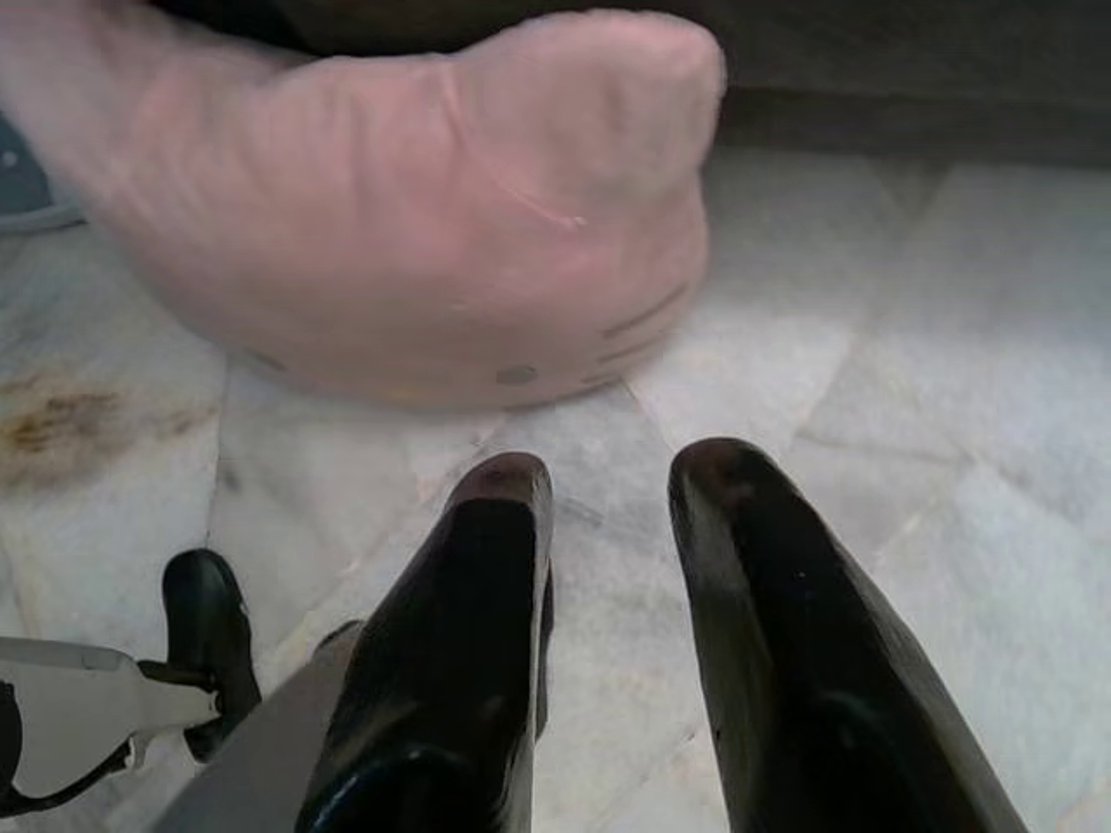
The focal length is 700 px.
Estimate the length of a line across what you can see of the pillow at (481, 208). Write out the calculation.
Physical span ≈ 38.1 cm
Opposite edges: (79, 200), (704, 213)
Span in the image = sqrt((704 - 79)^2 + (213 - 200)^2) = 625 px
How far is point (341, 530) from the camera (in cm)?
65.6
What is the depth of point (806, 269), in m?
0.623
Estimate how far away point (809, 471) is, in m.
0.611
